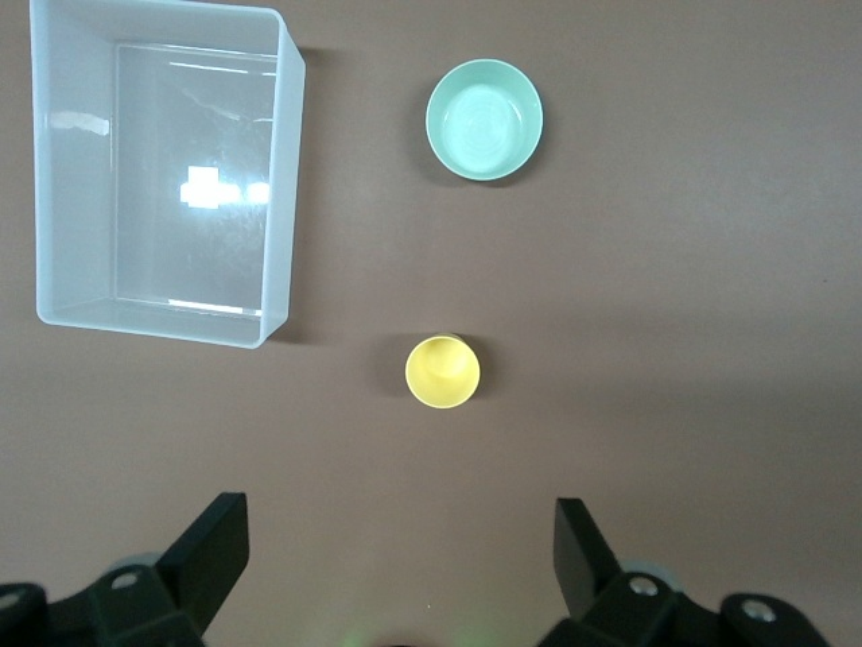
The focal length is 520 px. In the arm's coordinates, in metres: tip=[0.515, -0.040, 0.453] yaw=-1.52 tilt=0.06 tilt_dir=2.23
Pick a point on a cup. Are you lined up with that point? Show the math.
Cup: at (442, 372)
Where the gripper would land: (446, 336)
Gap right in the image ≈ -0.005 m
Gap up in the image ≈ -0.044 m
Image right, in the arm's axes = (cos(yaw), sin(yaw)) = (cos(-1.52), sin(-1.52)) = (0.051, -0.999)
Image up, in the arm's axes = (-sin(yaw), cos(yaw)) = (0.999, 0.051)
Move = gap right × image right + gap up × image up = -0.005 × (0.051, -0.999) + (-0.044) × (0.999, 0.051) = (-0.044, 0.003) m
New position = tip + move = (0.515, -0.040) + (-0.044, 0.003) = (0.471, -0.037) m
Distance to move = √((-0.044)² + 0.003²) = 0.044 m
Lined up (within 0.02 m)? 0.044 ≥ 0.02, so no
